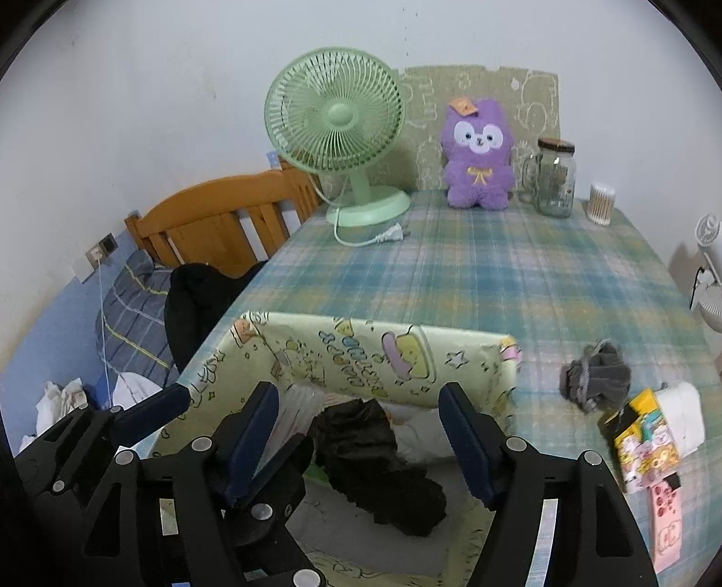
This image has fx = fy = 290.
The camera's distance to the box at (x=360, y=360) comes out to 19 cm.
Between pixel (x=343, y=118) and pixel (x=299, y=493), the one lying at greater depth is pixel (x=343, y=118).
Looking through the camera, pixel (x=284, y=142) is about 38 cm away.
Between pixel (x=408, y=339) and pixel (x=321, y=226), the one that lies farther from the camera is pixel (x=321, y=226).
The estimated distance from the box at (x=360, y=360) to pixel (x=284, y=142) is 36 cm.
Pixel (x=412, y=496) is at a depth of 13 cm.
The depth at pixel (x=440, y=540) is 13 cm.
